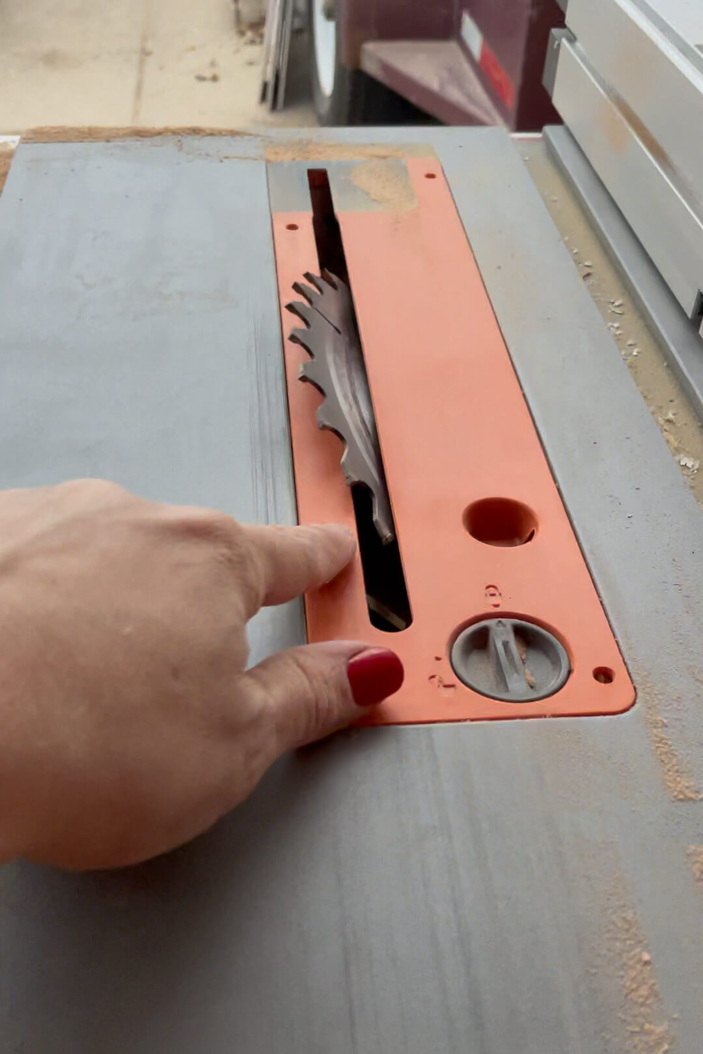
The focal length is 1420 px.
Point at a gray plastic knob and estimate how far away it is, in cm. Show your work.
Location: (510, 660)
Edge pixels: (451, 649), (570, 671)
Span in the image = √((570 − 451)² + (671 − 649)²) = 121 px
Real span ≈ 3.8 cm
Depth = focal length × real span ÷ span in the image = 1420 × 3.8 ÷ 121 = 44.6 cm
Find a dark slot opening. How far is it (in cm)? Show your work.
Location: (371, 545)
Edge pixels: (317, 169), (390, 630)
Span in the image = √((390 − 317)² + (630 − 169)²) = 467 px
Real span ≈ 17.2 cm
Depth = focal length × real span ÷ span in the image = 1420 × 17.2 ÷ 467 = 52.3 cm
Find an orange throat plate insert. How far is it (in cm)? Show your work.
Location: (442, 464)
Edge pixels: (349, 164), (522, 717)
Span in the image = √((522 − 349)² + (717 − 164)²) = 579 px
Real span ≈ 20.7 cm
Depth = focal length × real span ÷ span in the image = 1420 × 20.7 ÷ 579 = 50.8 cm
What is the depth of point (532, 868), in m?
0.396
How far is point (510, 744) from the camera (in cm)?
42.2
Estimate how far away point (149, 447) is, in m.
0.515
